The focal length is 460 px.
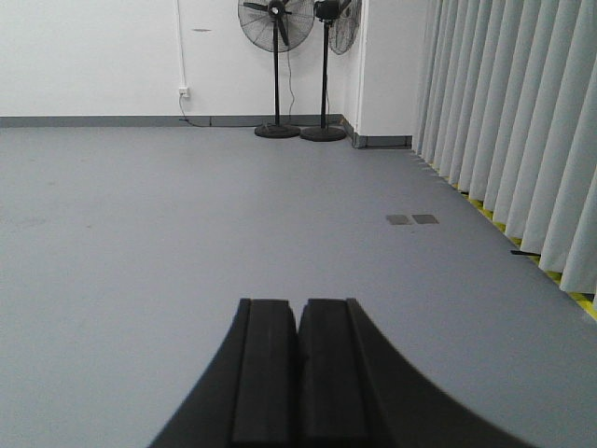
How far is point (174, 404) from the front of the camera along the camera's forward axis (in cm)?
127.2

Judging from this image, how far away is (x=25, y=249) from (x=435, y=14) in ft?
8.700

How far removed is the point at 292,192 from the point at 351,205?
0.378 meters

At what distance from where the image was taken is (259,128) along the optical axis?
157.01 inches

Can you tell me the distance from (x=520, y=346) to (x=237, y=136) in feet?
9.362

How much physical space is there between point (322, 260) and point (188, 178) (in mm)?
1298

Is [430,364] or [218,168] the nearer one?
[430,364]

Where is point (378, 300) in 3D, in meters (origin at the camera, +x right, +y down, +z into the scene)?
(0.301, 0.345, 1.726)

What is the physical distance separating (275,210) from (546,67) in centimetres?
139.3

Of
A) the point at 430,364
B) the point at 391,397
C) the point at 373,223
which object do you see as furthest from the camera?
the point at 373,223

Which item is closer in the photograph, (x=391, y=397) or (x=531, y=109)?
(x=391, y=397)

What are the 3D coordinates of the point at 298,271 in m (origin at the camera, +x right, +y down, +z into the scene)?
(0.005, 0.263, 1.917)

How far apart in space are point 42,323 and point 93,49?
300.8 cm

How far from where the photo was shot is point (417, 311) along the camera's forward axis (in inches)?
65.60

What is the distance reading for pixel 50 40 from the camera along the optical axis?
12.672 feet

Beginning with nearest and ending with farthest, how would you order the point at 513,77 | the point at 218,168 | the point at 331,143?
the point at 513,77 < the point at 218,168 < the point at 331,143

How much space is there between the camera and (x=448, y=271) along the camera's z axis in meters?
1.918

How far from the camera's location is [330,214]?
8.006ft

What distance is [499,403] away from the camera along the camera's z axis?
1.281 m

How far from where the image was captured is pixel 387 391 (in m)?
0.090

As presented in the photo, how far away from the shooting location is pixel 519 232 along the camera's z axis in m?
2.064

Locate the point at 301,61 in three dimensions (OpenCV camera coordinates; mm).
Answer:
(33, -1264, 3967)

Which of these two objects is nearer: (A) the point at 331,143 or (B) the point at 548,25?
(B) the point at 548,25
